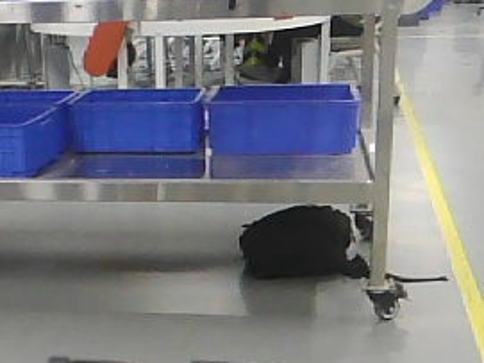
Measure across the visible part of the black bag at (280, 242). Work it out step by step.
Actual size: about 32.3 cm
Edges: (240, 242), (350, 242)
Size in the image = 350 - 240 = 110 px
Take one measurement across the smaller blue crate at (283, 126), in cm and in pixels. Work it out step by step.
Actual size: about 19.0 cm
Edges: (283, 84), (283, 154)
Size in the image = 154 - 84 = 70 px
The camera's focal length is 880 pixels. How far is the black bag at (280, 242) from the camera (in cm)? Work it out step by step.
Depth = focal length * actual size / size in the image = 880 * 32.3 / 110 = 258.4 cm
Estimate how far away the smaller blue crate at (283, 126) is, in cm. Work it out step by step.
Depth = focal length * actual size / size in the image = 880 * 19.0 / 70 = 238.9 cm
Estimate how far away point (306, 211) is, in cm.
261.4
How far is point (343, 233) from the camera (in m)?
2.592
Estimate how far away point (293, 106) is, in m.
2.389
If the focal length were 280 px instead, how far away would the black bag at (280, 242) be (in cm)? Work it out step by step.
Depth = focal length * actual size / size in the image = 280 * 32.3 / 110 = 82.2 cm
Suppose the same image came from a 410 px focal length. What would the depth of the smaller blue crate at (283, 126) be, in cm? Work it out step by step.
Depth = focal length * actual size / size in the image = 410 * 19.0 / 70 = 111.3 cm
